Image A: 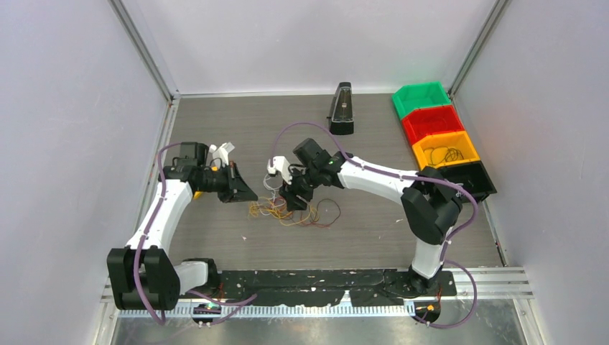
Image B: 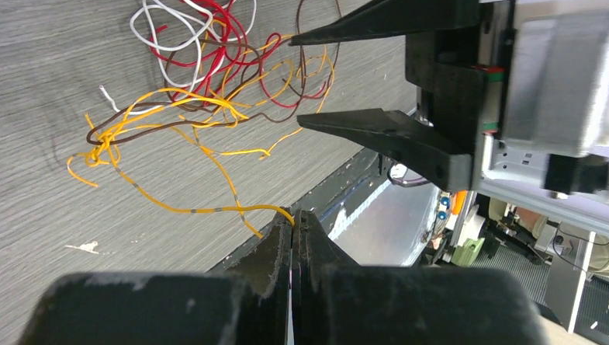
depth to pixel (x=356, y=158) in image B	20.3 in
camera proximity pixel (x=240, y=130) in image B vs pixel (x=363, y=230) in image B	pixel (x=240, y=130) in image B
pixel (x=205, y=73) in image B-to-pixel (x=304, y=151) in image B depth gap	5.5 in
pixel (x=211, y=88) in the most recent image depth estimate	10.5 in
